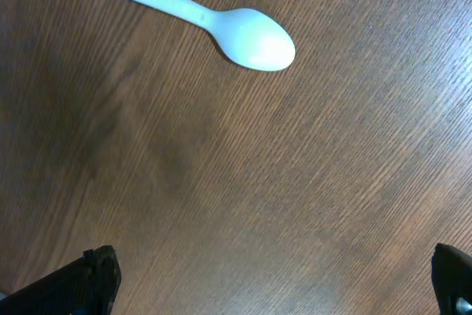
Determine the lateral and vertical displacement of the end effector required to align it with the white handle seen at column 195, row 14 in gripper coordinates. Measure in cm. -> 4.7 cm left, 6.8 cm up
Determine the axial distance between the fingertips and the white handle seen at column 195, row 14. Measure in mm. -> 141 mm
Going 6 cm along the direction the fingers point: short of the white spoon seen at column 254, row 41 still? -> yep
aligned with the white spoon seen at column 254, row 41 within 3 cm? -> nope
